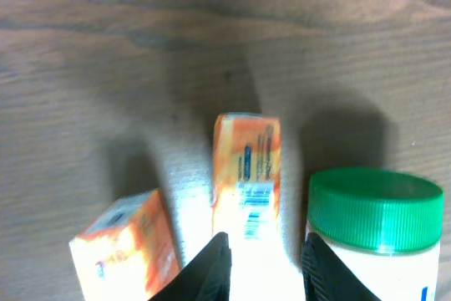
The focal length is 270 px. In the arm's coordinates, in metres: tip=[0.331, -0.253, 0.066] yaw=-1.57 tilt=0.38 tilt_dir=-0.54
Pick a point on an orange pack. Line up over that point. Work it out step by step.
Orange pack: pixel (246, 155)
Going straight down, the gripper lands at: (251, 223)
Gap right in the picture ≈ -0.003 m
Gap up in the picture ≈ 0.030 m
Picture right, in the arm's axes = (cos(yaw), sin(yaw)) = (cos(-1.57), sin(-1.57)) = (0.001, -1.000)
Picture up, in the arm's axes = (-sin(yaw), cos(yaw)) = (1.000, 0.001)
Move = gap right · picture right + gap up · picture up = -0.003 · (0.001, -1.000) + 0.030 · (1.000, 0.001) = (0.030, 0.003) m
New position = tip + move = (0.331, -0.253) + (0.030, 0.003) = (0.361, -0.250) m
Length of the move = √(0.030² + 0.003²) = 0.030 m
Lined up before moving (within 0.02 m)? 0.030 ≥ 0.02, so no
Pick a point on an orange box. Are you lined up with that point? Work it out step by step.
Orange box: pixel (125, 262)
Going straight down, the gripper lands at: (251, 223)
Gap right in the picture ≈ -0.052 m
Gap up in the picture ≈ -0.013 m
Picture right, in the arm's axes = (cos(yaw), sin(yaw)) = (cos(-1.57), sin(-1.57)) = (0.001, -1.000)
Picture up, in the arm's axes = (-sin(yaw), cos(yaw)) = (1.000, 0.001)
Move = gap right · picture right + gap up · picture up = -0.052 · (0.001, -1.000) + (-0.013) · (1.000, 0.001) = (-0.013, 0.052) m
New position = tip + move = (0.331, -0.253) + (-0.013, 0.052) = (0.318, -0.201) m
Length of the move = √((-0.013)² + 0.052²) = 0.054 m
Lined up (within 0.02 m)? 0.054 ≥ 0.02, so no
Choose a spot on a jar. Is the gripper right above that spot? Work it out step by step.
Jar: pixel (376, 210)
Going straight down, the gripper lands at: (251, 223)
Gap right in the picture ≈ 0.052 m
Gap up in the picture ≈ 0.006 m
Picture right, in the arm's axes = (cos(yaw), sin(yaw)) = (cos(-1.57), sin(-1.57)) = (0.001, -1.000)
Picture up, in the arm's axes = (-sin(yaw), cos(yaw)) = (1.000, 0.001)
Move = gap right · picture right + gap up · picture up = 0.052 · (0.001, -1.000) + 0.006 · (1.000, 0.001) = (0.006, -0.052) m
New position = tip + move = (0.331, -0.253) + (0.006, -0.052) = (0.337, -0.305) m
Length of the move = √(0.006² + (-0.052)²) = 0.052 m
Lined up (within 0.02 m)? 0.052 ≥ 0.02, so no
